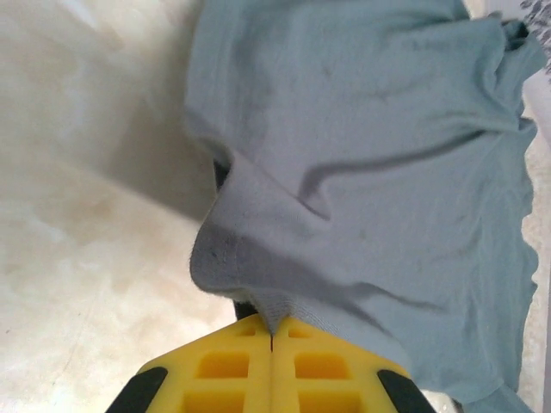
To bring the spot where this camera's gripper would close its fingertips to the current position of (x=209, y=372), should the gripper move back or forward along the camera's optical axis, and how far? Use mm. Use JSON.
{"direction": "back", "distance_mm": 21}

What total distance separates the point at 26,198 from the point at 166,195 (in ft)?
0.198

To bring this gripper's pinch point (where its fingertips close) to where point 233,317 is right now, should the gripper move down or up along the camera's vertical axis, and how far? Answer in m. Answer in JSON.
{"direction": "down", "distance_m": 0.029}

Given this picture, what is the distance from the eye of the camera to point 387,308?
30.0cm

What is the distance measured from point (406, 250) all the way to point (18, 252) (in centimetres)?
30.5

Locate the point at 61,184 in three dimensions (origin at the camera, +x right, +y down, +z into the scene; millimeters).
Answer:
(-91, -11, 146)

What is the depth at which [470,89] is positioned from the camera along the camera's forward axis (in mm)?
411

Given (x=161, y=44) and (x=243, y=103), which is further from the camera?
(x=243, y=103)

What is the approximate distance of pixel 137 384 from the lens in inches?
2.33

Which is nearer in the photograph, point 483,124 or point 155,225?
point 155,225

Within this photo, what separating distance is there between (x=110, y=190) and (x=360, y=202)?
19.6cm

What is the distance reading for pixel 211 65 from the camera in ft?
0.642

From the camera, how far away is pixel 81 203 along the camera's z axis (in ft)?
0.494

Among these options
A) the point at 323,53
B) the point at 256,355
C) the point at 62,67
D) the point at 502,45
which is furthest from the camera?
the point at 502,45

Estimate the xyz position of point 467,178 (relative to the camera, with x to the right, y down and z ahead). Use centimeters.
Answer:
(24.0, -3.8, 41.0)

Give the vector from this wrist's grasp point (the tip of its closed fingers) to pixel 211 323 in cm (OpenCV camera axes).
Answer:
(-3.3, 2.9, 9.4)

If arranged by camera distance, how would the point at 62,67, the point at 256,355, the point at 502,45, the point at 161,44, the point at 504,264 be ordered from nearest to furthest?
the point at 256,355
the point at 62,67
the point at 161,44
the point at 502,45
the point at 504,264

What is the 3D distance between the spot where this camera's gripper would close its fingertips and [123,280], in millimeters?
97

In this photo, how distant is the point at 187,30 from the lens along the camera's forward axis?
18.8cm

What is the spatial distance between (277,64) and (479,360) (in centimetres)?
40.4

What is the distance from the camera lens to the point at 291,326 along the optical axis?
0.083 meters

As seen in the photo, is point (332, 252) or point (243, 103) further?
point (332, 252)

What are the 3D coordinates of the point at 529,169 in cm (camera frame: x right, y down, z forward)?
(48.5, -7.5, 62.4)

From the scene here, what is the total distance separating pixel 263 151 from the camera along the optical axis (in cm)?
22.0

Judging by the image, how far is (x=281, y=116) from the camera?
0.230m

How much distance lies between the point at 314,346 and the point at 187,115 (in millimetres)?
148

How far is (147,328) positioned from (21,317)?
0.174ft
